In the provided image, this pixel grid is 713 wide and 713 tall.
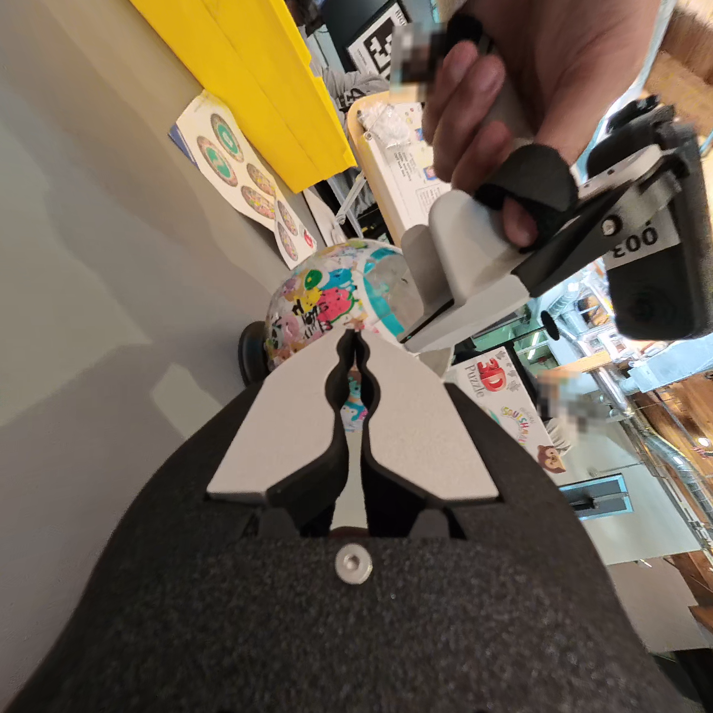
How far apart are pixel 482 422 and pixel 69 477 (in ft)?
0.433

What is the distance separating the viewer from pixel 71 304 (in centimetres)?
12.0

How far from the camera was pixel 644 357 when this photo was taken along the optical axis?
3.776 metres

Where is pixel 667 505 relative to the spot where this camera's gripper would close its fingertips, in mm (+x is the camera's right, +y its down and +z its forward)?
(5052, 2429, 4710)

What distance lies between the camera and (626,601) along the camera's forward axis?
4510 millimetres

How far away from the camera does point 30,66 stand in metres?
0.146

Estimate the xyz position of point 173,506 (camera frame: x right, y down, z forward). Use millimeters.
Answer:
(-37, 30, 61)

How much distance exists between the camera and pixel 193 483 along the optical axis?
0.213 ft

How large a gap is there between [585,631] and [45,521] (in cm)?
13.5

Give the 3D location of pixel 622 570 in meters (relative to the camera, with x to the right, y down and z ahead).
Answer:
(4.320, 3.476, 4.857)

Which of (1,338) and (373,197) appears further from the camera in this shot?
(373,197)

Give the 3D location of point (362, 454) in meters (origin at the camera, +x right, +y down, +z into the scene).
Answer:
(0.002, 0.025, 0.077)

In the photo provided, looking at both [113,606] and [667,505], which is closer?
[113,606]

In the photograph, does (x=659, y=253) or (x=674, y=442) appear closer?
(x=659, y=253)

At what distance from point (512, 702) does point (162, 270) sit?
20.6cm

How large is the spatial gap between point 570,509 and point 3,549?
142 millimetres

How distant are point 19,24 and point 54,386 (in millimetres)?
193

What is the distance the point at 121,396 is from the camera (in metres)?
0.123

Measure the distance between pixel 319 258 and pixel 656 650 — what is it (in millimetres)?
7294

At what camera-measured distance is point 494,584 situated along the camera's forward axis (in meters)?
0.047

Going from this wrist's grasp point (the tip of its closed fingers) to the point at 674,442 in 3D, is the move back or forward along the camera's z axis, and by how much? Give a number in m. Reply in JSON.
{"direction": "forward", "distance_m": 4.353}

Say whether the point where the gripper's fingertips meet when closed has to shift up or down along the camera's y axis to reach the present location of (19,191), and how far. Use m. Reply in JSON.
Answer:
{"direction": "up", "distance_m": 0.056}

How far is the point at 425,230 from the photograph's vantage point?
0.536ft

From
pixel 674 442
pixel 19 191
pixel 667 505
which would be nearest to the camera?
pixel 19 191

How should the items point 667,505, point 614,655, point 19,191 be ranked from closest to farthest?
1. point 614,655
2. point 19,191
3. point 667,505

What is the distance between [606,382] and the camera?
4.405 metres

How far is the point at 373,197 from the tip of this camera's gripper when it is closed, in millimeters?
1142
